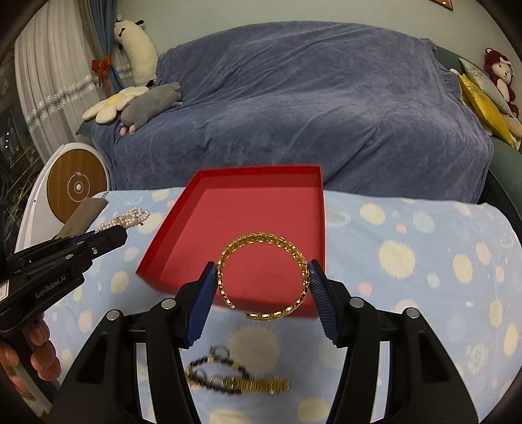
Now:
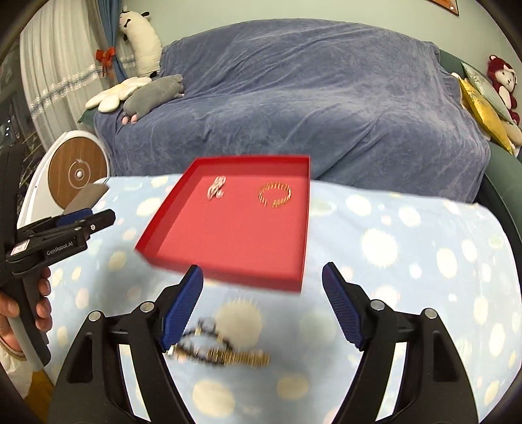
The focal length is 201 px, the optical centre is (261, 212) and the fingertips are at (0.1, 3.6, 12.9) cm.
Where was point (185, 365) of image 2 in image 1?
[199, 392]
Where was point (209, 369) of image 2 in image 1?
[225, 397]
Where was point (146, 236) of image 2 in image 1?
[149, 257]
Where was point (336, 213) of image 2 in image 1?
[350, 223]
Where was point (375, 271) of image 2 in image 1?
[393, 284]
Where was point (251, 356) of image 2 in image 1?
[269, 383]
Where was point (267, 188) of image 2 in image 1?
[276, 199]
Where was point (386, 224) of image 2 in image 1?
[401, 232]
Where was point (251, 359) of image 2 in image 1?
[269, 385]
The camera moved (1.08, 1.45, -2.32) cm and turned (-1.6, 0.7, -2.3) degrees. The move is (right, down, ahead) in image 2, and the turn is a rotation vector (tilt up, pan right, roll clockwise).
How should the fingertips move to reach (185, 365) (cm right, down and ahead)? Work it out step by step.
Same point in image 1: (199, 392)
Lens distortion: too large to triangulate
Depth: about 17.7 cm
Right of the camera: about -9.1 cm
Down from the camera: about 18.4 cm
From the fingertips = (right, down, depth) - fingertips = (-9.1, 18.4, 17.7) - (0.1, 3.6, 12.9) = (-9.2, 14.8, 4.8) cm
If I closed now, would that point be between the fingertips? no
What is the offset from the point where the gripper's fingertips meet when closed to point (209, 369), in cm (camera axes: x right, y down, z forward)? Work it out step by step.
Same point in image 1: (225, 397)
Lens distortion: too large to triangulate
Depth: about 17.4 cm
Right of the camera: about -6.0 cm
Down from the camera: about 18.3 cm
From the fingertips = (right, down, depth) - fingertips = (-6.0, 18.3, 17.4) - (0.1, 3.6, 12.9) = (-6.1, 14.7, 4.5) cm
If I closed now, would that point be between the fingertips? no
